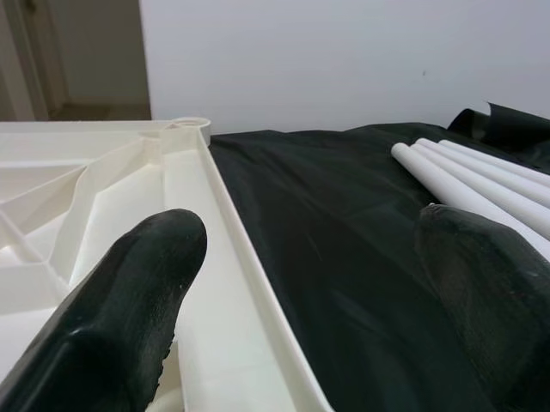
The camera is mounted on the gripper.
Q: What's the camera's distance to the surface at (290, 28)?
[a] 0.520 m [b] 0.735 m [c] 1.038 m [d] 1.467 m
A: a
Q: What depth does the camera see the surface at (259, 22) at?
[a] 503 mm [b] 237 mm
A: a
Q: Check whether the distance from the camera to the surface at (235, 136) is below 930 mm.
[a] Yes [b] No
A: a
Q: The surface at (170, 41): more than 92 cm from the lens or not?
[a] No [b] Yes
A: a
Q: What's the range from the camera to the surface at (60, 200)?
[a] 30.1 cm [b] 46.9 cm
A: a
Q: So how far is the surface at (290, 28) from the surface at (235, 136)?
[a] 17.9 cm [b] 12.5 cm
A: a
